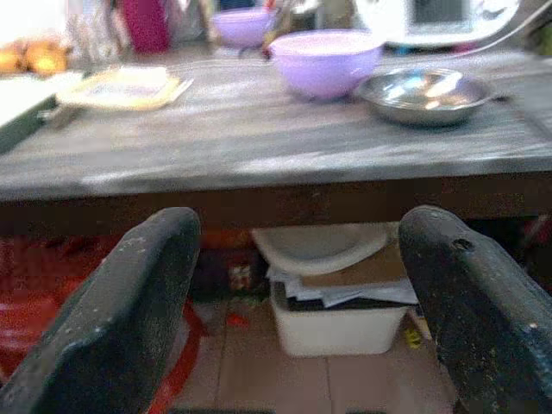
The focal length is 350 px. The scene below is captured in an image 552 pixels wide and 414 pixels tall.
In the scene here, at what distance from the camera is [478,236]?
7.6cm

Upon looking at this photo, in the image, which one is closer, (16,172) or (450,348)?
(450,348)

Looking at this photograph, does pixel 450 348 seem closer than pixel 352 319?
Yes

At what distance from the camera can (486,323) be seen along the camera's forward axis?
0.063 metres

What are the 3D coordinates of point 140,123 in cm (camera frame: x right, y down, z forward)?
(-16.4, -9.8, 41.3)

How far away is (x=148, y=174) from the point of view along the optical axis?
31.4cm

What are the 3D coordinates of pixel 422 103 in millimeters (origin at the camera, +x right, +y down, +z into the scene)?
(164, -118, 398)

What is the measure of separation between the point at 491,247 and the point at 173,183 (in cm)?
27.4

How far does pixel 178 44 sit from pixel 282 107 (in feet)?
1.630

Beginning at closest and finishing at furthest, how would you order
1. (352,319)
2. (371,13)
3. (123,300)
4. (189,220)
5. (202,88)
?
(123,300)
(189,220)
(202,88)
(371,13)
(352,319)

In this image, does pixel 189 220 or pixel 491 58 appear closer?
pixel 189 220

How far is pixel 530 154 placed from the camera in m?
0.295

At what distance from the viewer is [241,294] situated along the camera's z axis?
1.052 m

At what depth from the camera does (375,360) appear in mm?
894

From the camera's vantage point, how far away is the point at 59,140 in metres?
0.388

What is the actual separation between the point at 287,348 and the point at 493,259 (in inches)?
35.78

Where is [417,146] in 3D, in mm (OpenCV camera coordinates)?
(128, -56, 324)

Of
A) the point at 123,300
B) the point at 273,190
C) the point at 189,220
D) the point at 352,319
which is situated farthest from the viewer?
the point at 352,319

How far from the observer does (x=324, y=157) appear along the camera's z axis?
320 mm

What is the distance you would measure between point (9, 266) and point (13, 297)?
0.076 metres

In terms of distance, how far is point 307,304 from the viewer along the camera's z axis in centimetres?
80.8

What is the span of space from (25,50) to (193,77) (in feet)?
0.970

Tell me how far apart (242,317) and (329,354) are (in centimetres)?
26.4
